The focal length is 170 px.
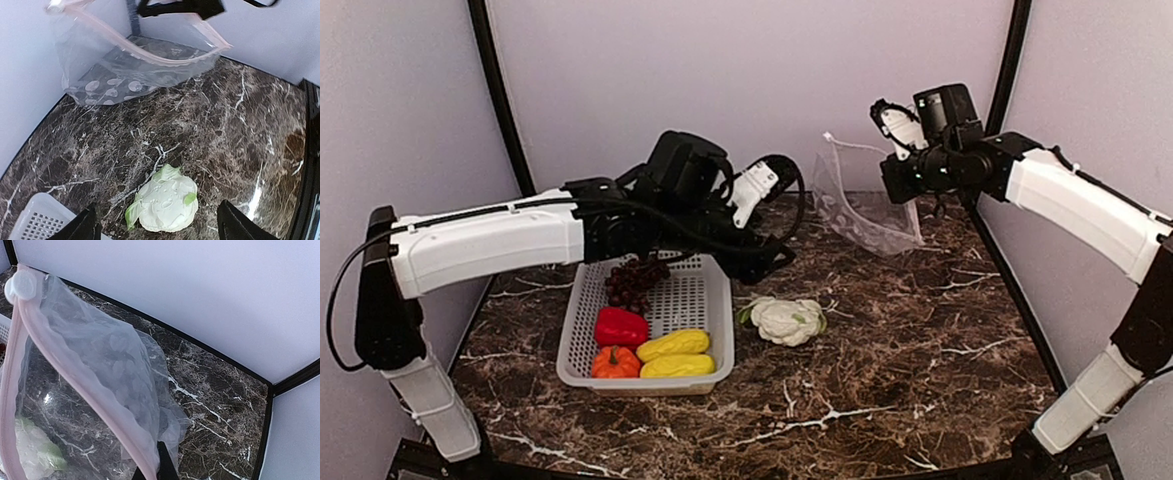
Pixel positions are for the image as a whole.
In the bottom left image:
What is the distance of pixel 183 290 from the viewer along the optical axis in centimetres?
40.2

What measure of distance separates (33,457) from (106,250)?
50.7cm

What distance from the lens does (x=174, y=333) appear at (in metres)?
0.48

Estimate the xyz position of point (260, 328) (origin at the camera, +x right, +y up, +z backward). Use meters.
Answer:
(0.256, 0.079, -0.390)

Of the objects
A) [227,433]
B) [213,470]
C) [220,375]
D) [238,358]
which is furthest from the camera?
[238,358]

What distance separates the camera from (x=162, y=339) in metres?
0.46

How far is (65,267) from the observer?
0.47 meters

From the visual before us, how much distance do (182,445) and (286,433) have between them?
329mm

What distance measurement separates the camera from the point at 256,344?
430mm

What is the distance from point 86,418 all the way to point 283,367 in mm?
552

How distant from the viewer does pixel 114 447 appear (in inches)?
12.15

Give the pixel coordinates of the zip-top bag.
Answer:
[112, 367]

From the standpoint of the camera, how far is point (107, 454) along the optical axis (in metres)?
0.30

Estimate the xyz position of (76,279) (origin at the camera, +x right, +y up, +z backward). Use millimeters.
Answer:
(-278, 270, -492)

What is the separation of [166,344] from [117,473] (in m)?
0.33

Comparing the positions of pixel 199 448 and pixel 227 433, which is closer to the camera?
pixel 199 448

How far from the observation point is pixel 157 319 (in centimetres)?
49.8

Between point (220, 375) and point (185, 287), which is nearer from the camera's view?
point (185, 287)
